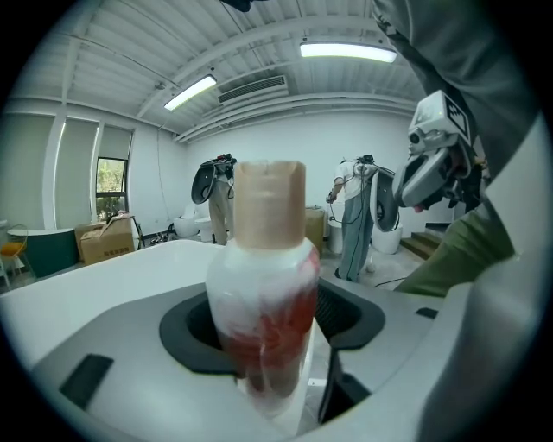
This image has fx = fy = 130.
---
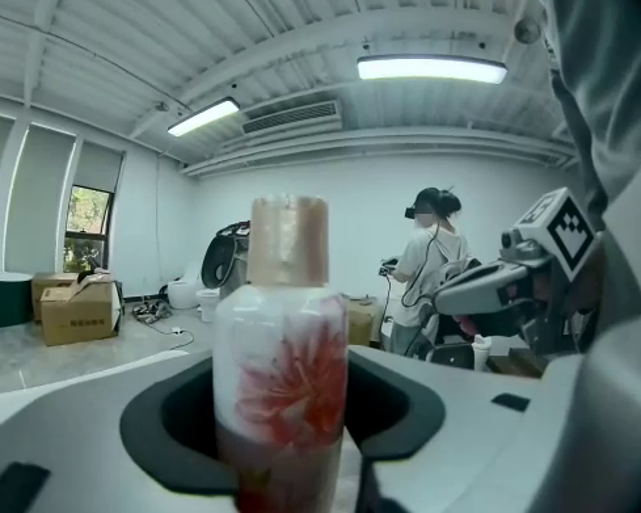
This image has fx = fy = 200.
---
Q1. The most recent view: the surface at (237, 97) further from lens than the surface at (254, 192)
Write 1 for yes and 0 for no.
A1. 0

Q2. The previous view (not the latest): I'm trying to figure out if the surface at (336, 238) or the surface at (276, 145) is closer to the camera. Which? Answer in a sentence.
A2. Of the surface at (276, 145) and the surface at (336, 238), the one nearer the lens is the surface at (336, 238).

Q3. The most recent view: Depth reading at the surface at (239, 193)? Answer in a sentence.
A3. The surface at (239, 193) is at a depth of 3.09 m.

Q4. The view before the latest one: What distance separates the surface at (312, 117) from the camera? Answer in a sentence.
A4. The surface at (312, 117) has a depth from the camera of 2.09 m.

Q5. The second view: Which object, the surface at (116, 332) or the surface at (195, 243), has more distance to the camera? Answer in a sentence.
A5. For the surface at (116, 332) versus the surface at (195, 243), the deeper object is the surface at (195, 243).

